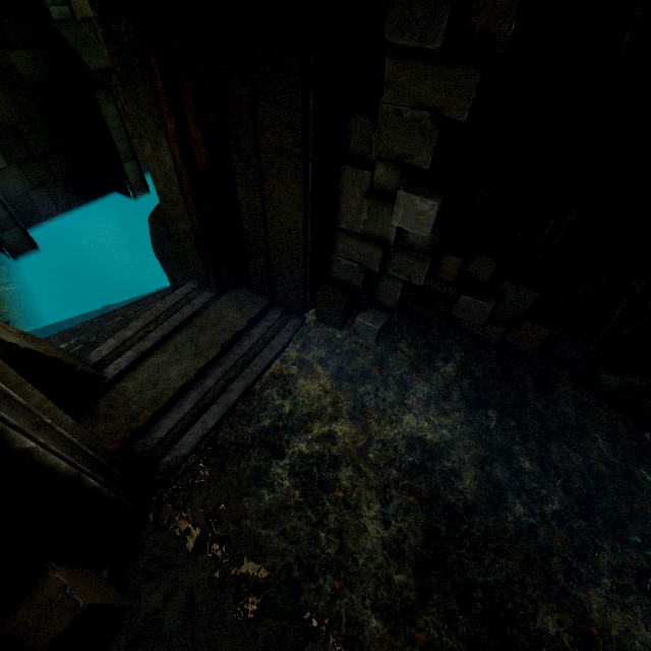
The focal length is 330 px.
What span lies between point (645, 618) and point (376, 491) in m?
2.20

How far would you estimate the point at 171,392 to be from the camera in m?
3.45

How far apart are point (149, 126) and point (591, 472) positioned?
5.60 metres

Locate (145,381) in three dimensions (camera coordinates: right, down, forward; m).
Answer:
(-1.94, 0.61, 3.52)

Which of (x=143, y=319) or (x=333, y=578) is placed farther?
(x=143, y=319)

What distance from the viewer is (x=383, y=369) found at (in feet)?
12.5

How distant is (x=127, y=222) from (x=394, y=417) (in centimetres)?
959

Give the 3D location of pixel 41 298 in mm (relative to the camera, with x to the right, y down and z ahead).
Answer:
(-6073, -576, 6953)

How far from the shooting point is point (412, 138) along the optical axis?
7.93 ft

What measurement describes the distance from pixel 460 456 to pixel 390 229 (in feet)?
7.69

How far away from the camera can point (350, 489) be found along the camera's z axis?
2959 mm

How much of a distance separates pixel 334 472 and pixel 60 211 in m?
10.2

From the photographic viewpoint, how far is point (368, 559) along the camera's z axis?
103 inches

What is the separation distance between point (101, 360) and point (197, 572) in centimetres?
250

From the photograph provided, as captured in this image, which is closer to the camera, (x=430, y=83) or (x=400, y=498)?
(x=430, y=83)

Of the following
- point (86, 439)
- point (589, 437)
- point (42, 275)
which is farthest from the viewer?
point (42, 275)

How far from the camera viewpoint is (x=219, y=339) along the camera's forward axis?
155 inches

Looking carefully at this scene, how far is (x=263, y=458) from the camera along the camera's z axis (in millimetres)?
3104

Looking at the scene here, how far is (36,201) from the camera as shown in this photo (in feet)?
26.9

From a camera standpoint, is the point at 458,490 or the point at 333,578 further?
the point at 458,490

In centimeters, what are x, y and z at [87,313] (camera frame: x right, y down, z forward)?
(-475, -23, 651)

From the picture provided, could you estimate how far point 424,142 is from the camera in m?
2.39

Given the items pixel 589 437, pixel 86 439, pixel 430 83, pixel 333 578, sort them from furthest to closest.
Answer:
pixel 589 437 > pixel 333 578 > pixel 430 83 > pixel 86 439
